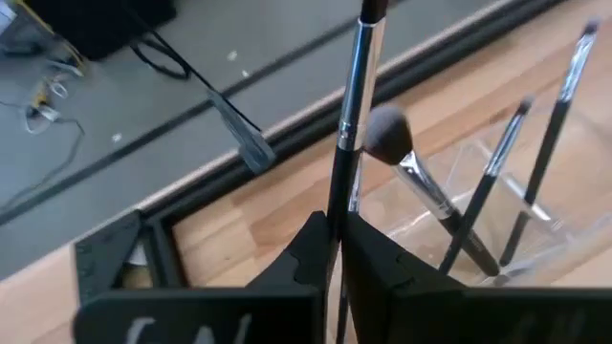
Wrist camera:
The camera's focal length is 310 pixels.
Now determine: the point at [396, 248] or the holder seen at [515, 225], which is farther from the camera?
the holder seen at [515, 225]
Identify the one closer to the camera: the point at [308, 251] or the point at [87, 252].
the point at [308, 251]
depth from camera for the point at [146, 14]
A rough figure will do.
1855 millimeters
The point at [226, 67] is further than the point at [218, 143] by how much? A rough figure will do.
213 millimeters
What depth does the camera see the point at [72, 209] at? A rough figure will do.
1422 millimeters
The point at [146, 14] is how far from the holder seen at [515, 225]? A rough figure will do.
2226 millimeters
